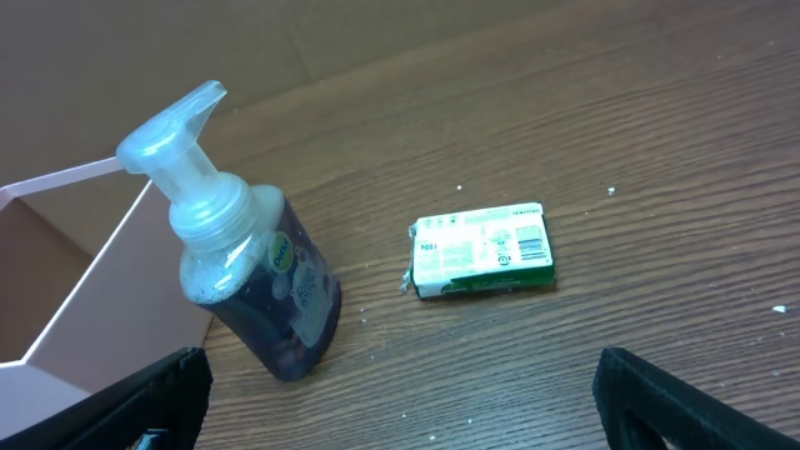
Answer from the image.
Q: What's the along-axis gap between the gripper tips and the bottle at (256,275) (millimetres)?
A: It's 105 millimetres.
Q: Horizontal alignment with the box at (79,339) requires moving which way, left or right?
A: Left, judging by the image.
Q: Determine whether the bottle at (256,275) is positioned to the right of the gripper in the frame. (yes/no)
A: no
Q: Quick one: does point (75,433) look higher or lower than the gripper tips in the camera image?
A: In the camera image, point (75,433) appears lower than the gripper tips.
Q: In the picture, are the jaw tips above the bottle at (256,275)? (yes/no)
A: No.
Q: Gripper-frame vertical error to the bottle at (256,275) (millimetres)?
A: It's 39 millimetres down in the gripper's frame.
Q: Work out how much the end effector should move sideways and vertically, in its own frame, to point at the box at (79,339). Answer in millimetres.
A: Move the gripper 162 millimetres left and 68 millimetres down.
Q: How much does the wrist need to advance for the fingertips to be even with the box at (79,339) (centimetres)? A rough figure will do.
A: Looks like 9 centimetres.
